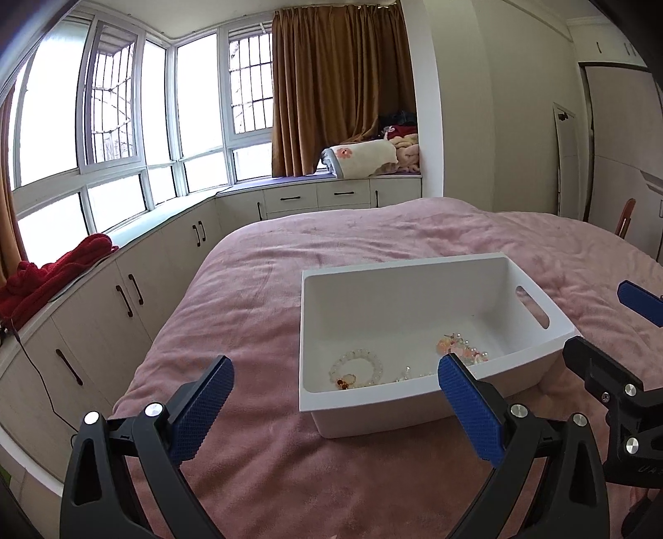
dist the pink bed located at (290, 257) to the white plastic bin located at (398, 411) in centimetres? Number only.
43.2
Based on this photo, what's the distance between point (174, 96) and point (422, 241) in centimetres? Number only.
260.7
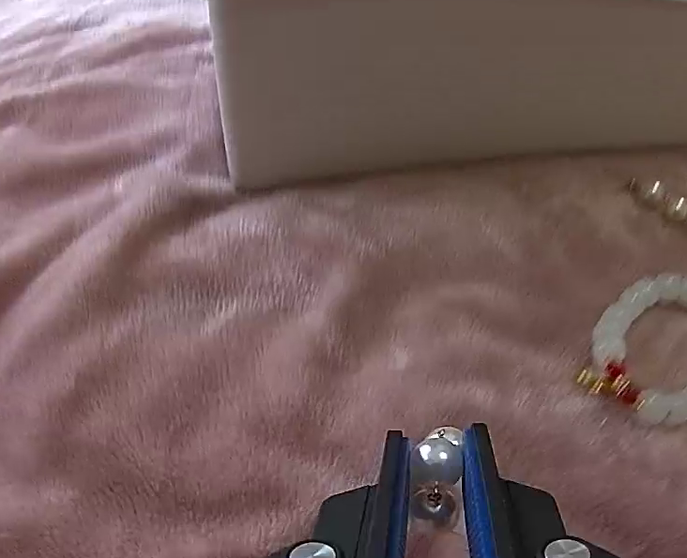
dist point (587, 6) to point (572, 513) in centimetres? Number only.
18.9
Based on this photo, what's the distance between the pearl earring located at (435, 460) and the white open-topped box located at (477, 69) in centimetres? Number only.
16.3
